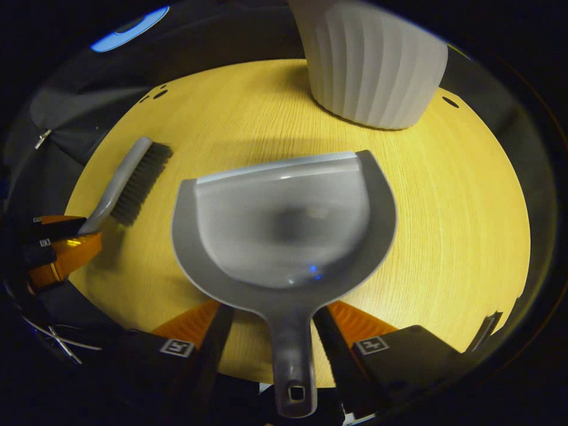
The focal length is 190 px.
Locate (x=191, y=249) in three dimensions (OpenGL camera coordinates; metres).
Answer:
(-0.085, -0.039, -0.157)

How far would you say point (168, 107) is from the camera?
0.349 meters

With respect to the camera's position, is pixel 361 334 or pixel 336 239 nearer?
pixel 361 334

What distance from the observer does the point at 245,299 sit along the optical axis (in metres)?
0.129

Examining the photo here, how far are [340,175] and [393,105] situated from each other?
0.455 ft

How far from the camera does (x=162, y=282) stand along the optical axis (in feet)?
0.589

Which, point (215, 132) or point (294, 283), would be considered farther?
point (215, 132)

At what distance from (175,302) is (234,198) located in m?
0.155

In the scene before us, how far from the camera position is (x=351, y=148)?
22.5cm

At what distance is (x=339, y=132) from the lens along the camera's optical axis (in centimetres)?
23.8

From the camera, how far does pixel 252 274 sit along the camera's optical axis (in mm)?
166

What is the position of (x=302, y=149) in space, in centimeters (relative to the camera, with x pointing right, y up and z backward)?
(2.5, 9.3, -23.2)

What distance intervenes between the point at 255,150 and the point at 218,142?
6.9 centimetres

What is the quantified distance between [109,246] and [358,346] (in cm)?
35.5

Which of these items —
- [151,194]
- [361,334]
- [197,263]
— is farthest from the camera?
[151,194]

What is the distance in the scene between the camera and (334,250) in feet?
0.547

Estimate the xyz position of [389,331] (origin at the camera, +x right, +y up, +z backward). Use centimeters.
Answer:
(6.3, -7.6, -7.5)

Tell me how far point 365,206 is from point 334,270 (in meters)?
0.076

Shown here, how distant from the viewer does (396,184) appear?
197 millimetres

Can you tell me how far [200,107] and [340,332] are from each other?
1.497 ft

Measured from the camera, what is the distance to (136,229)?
8.34 inches

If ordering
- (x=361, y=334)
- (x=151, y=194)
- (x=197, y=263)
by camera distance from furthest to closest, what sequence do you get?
1. (x=151, y=194)
2. (x=197, y=263)
3. (x=361, y=334)
